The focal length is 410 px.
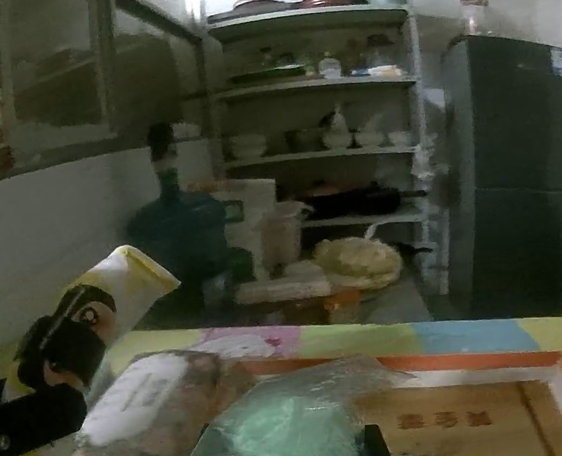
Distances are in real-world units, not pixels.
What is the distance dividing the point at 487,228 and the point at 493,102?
591 millimetres

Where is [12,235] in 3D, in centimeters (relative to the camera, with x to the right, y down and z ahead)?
(-48.7, -1.6, 62.7)

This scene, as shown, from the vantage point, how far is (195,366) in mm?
299

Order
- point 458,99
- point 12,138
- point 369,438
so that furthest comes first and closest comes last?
point 458,99, point 12,138, point 369,438

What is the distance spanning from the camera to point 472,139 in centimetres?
165.4

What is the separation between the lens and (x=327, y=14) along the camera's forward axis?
1826 mm

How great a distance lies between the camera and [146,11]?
147.5 cm

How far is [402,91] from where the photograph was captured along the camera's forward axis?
2.071 meters

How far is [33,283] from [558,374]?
2.676 feet

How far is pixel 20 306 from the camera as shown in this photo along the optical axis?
0.617m

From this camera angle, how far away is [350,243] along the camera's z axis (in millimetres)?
1312

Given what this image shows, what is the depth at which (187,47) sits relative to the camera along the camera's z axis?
6.756 feet

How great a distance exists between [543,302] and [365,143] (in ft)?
4.102

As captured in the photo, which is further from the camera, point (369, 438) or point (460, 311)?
point (460, 311)

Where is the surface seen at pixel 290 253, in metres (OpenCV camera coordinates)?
(0.037, 0.095, 1.536)

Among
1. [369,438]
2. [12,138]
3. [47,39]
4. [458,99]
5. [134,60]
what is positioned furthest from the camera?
[458,99]

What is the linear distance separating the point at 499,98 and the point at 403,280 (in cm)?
100.2

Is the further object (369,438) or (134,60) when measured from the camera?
(134,60)

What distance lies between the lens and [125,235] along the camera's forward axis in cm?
106.0

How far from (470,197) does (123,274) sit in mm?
1867

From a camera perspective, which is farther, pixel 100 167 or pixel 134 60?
pixel 134 60

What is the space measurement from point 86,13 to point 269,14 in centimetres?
98.9

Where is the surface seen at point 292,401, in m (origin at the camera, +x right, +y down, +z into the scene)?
(0.003, 0.047, 0.102)
